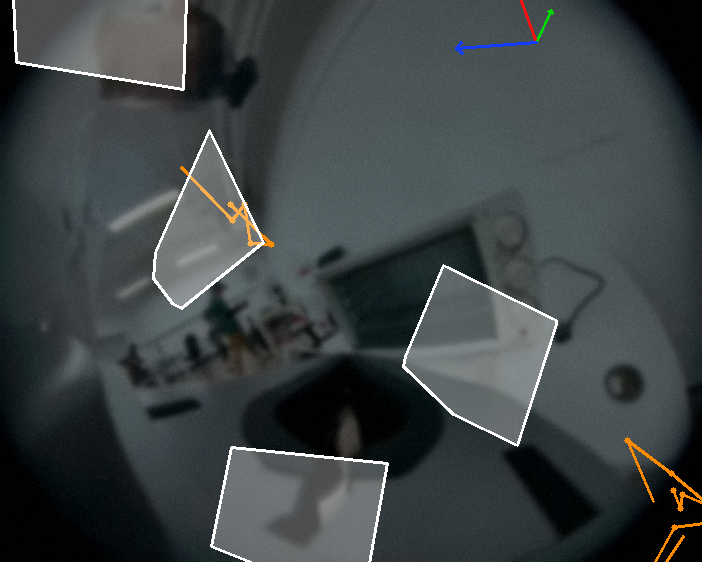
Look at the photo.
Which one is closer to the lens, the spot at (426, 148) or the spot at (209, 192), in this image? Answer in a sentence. Comparing the spot at (426, 148) with the spot at (209, 192), the nearer to the camera is the spot at (426, 148).
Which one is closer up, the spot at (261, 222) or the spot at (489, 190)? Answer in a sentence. Between the spot at (489, 190) and the spot at (261, 222), the nearer to the camera turns out to be the spot at (489, 190).
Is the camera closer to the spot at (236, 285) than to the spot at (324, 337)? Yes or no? no
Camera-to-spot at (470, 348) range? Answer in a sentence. Along the camera's viewing axis, the spot at (470, 348) is 0.25 meters out.
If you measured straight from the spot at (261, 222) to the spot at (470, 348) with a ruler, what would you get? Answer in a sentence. The estimated distance from the spot at (470, 348) to the spot at (261, 222) is 4.33 meters.
